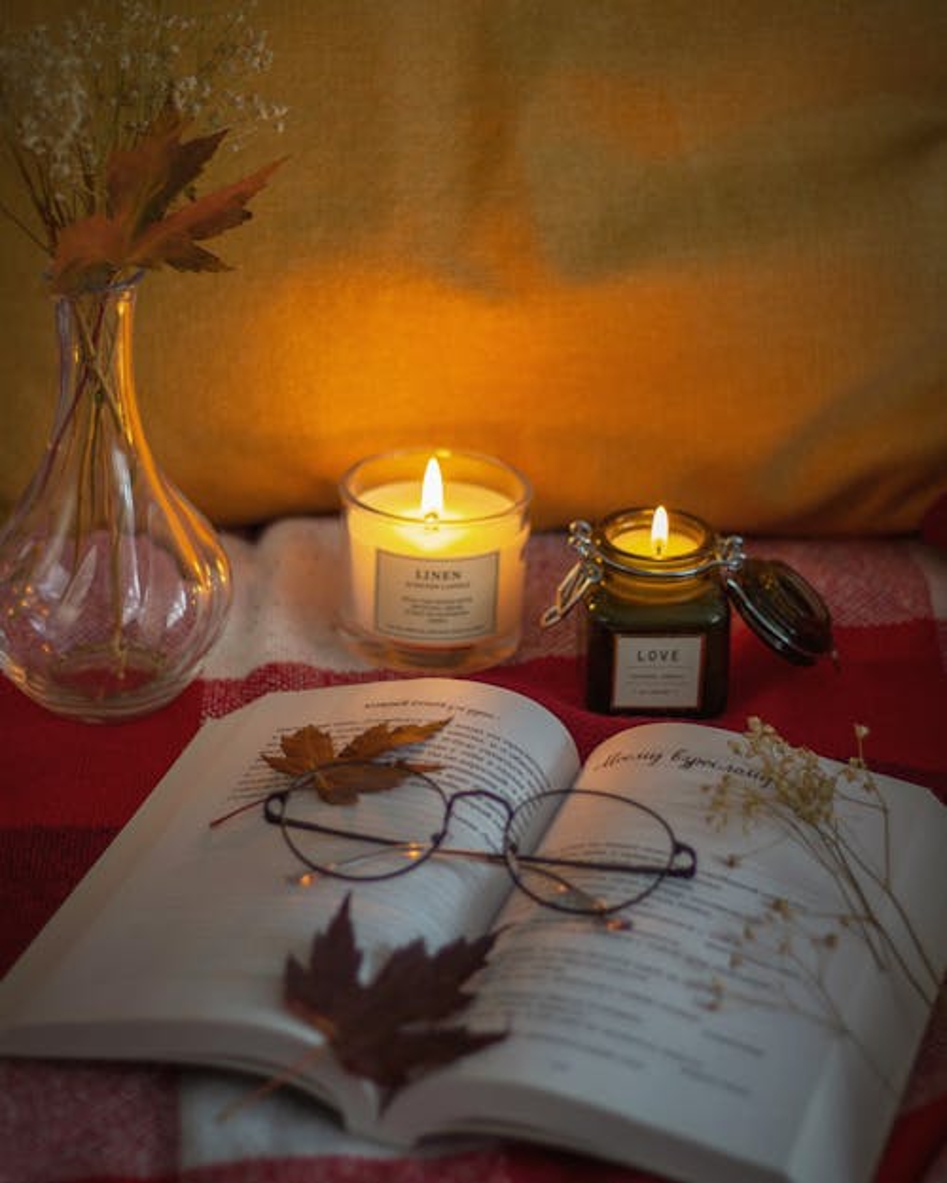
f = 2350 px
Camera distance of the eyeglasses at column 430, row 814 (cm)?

73.9

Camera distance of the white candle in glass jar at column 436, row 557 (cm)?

87.3

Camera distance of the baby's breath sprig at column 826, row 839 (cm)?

72.6

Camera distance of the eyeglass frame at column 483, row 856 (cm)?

72.8

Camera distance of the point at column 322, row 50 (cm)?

88.8

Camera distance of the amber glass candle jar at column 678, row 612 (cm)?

83.1

